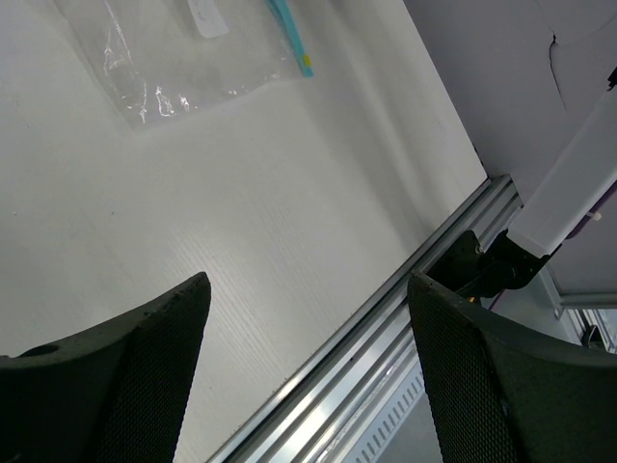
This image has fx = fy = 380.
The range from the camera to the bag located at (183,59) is 39.7 centimeters.
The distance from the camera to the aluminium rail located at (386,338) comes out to 49.2 centimeters.
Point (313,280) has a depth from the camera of 44.4 centimeters.
